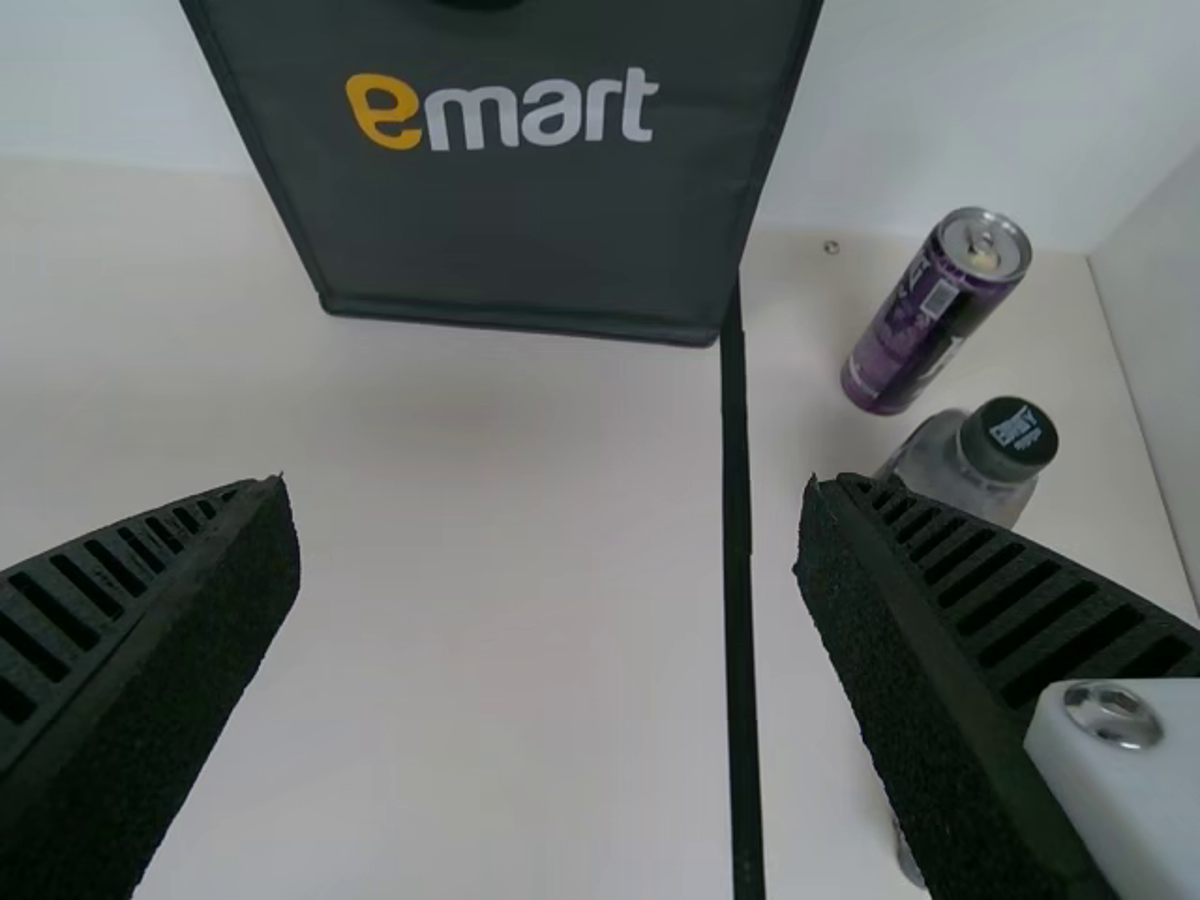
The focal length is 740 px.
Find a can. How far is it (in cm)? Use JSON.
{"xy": [972, 257], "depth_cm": 41.1}
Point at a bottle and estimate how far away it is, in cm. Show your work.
Location: (977, 460)
Endpoints: (919, 427), (1038, 473)
Span in the image = √((1038 − 919)² + (473 − 427)²) = 128 px
Real span ≈ 6.5 cm
Distance from the camera = focal length × real span ÷ span in the image = 740 × 6.5 ÷ 128 = 37.6 cm
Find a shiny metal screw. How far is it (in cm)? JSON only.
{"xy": [1101, 707], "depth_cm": 6.0}
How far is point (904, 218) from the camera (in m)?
0.606
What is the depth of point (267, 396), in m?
0.506
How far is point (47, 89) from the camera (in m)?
0.535
